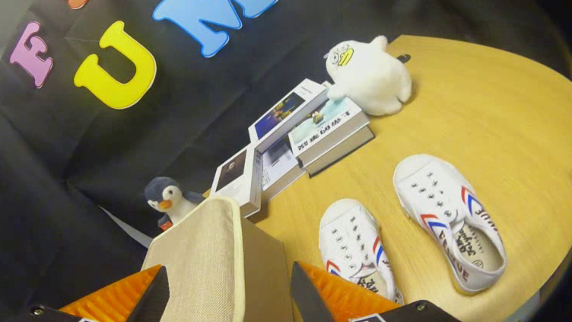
Q1. Please compute the straight-line distance between the white duck plush seen at [370, 76] and the storage box seen at [267, 301]. Tell me briefly.
A1. The distance is about 47.9 cm.

Q2. Please compute the straight-line distance between the small penguin plush seen at [168, 199] and the spot at [391, 224]. Tell me briefly.
A2. The distance is about 53.5 cm.

Q3. Please compute the straight-line distance between the spot at [82, 118] and the spot at [100, 109]. Tell me briefly.
A3. The distance is about 11.1 cm.

Q4. Please compute the straight-line distance between the spot at [142, 165] and the spot at [162, 79]. Tell me briefly.
A4. The distance is about 43.6 cm.

Q5. Please compute the straight-line distance between the spot at [102, 18] and the spot at [283, 132]. Tell me briefly.
A5. The distance is about 83.1 cm.

